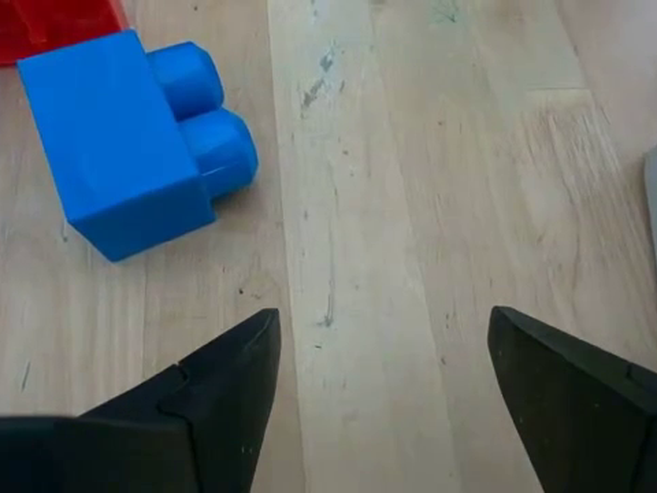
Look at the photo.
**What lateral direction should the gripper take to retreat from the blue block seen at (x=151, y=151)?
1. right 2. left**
1

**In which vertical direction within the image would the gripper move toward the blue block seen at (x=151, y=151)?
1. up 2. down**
1

